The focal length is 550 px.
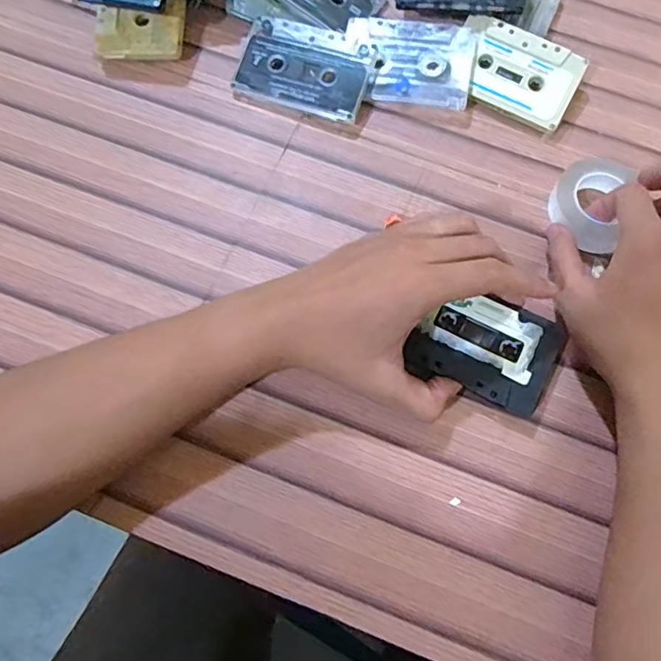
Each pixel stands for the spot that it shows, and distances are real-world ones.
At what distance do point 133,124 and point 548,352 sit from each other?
0.347 meters

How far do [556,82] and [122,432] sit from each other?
372 mm

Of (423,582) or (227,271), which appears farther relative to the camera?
(227,271)

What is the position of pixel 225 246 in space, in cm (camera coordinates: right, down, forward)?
(-7.1, -5.9, 39.4)

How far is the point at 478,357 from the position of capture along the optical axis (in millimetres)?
341

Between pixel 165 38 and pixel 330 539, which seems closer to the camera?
pixel 330 539

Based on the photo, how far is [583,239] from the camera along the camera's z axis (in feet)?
1.194

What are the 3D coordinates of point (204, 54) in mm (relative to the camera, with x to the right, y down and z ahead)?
(-98, -217, 432)

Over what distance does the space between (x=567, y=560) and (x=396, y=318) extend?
17.0 cm

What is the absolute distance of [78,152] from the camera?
1.379ft

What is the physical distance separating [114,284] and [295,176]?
0.143 meters

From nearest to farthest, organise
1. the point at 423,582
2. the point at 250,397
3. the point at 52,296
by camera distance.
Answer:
the point at 423,582, the point at 250,397, the point at 52,296

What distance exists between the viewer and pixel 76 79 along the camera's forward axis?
1.462 ft

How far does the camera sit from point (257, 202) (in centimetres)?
39.5

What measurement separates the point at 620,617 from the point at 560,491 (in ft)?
0.237

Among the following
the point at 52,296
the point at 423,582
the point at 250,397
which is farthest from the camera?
the point at 52,296

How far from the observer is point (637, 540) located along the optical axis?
0.275 meters

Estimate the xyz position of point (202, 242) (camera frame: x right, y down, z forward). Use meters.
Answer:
(-0.087, -0.063, 0.397)

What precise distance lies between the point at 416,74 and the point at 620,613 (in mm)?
365

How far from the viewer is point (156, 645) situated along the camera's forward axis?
46.8 cm

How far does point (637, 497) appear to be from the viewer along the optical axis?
0.279 meters

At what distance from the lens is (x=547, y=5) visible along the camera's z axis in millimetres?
417
